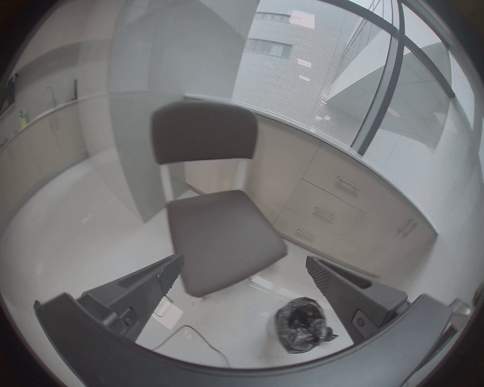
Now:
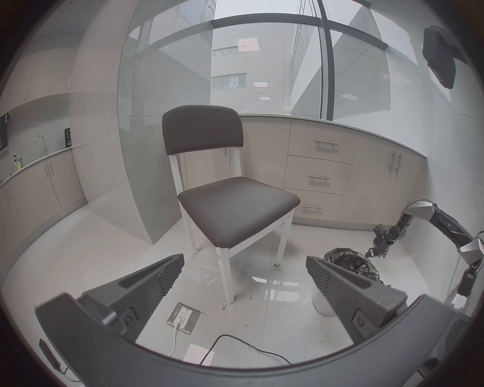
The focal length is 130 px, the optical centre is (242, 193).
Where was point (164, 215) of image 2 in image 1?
[159, 197]
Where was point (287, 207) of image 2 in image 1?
[269, 262]
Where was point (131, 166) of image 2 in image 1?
[126, 153]
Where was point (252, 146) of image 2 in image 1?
[265, 155]
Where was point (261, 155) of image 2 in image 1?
[273, 169]
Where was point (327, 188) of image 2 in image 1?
[328, 224]
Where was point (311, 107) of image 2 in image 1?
[351, 122]
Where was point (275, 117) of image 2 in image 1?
[304, 132]
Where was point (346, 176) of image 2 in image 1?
[353, 221]
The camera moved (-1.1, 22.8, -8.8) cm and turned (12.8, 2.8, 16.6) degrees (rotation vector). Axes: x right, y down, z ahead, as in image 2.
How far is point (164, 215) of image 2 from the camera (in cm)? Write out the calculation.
Same point in image 1: (159, 197)
Lens distortion: too large to triangulate
Depth by eye ≈ 86.1 cm
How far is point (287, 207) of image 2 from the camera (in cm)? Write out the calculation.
Same point in image 1: (269, 262)
Lens distortion: too large to triangulate
Depth by eye ≈ 43.0 cm
